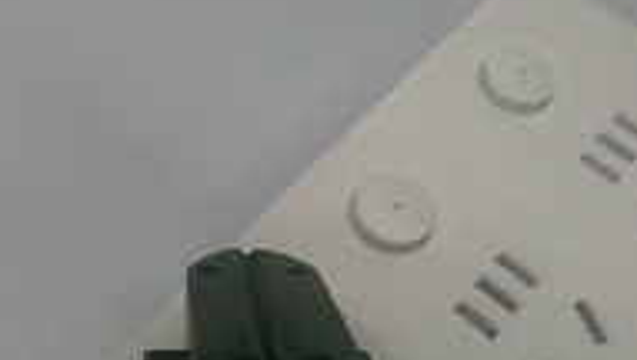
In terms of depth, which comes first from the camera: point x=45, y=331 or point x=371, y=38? point x=45, y=331
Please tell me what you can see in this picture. A dark two-fingered gripper is at the bottom of the view, over a white panel with two raised round discs and several narrow slots, and a plain pale grey surface fills the left.
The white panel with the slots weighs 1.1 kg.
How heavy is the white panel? 1.1 kg
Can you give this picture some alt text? A dark gripper in front of a white panel with raised discs and slots, on a plain pale grey surface.
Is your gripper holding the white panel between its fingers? No, it isn't.
